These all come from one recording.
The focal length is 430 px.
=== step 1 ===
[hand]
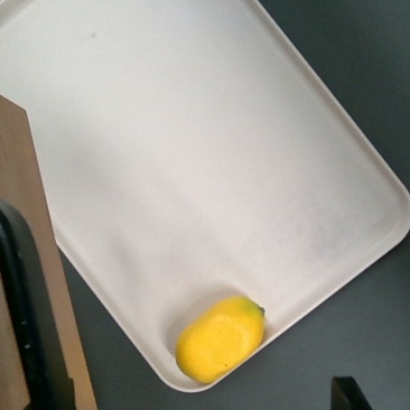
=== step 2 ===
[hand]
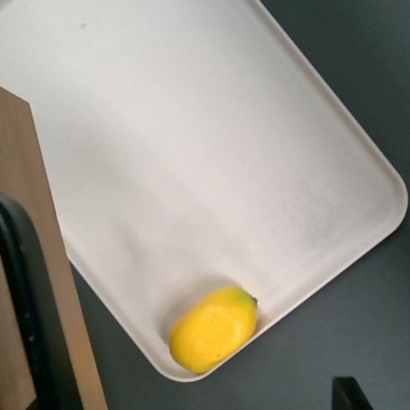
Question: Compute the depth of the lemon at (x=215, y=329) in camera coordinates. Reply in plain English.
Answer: Roughly 13.5 inches from the viewpoint.

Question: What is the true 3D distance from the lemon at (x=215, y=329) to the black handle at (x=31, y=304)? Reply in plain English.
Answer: My estimate is 9.5 inches.

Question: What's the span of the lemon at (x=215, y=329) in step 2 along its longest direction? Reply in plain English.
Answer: I'd say 3.3 inches.

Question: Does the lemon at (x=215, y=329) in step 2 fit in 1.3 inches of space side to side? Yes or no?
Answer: No

